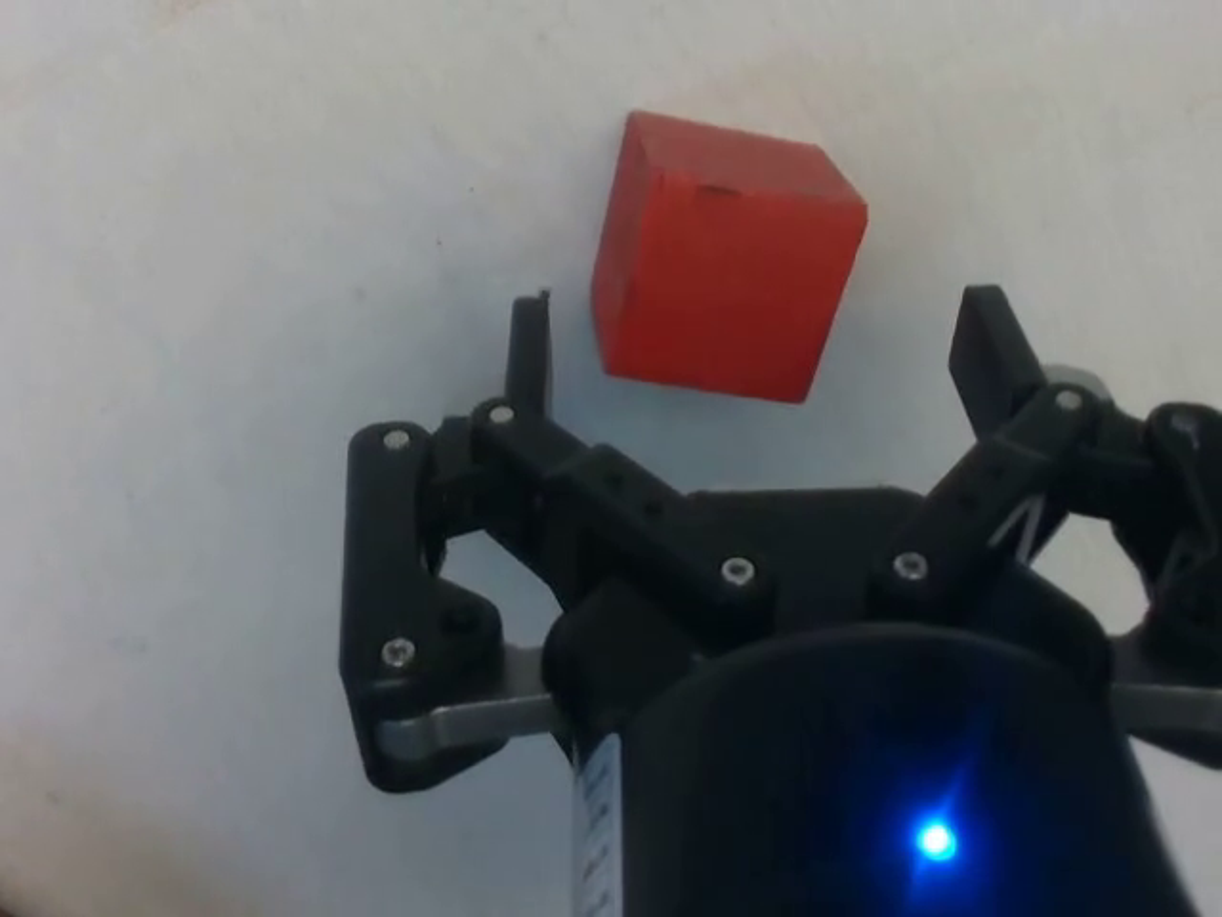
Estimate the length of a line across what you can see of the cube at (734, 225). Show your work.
True size ~ 6.4 cm
Opposite edges: (703, 387), (752, 134)
Size in pixels = sqrt((752 - 703)**2 + (387 - 134)**2) = 258 px
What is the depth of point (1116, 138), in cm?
30.3
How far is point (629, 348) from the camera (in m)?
0.263
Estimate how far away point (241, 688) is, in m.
0.366
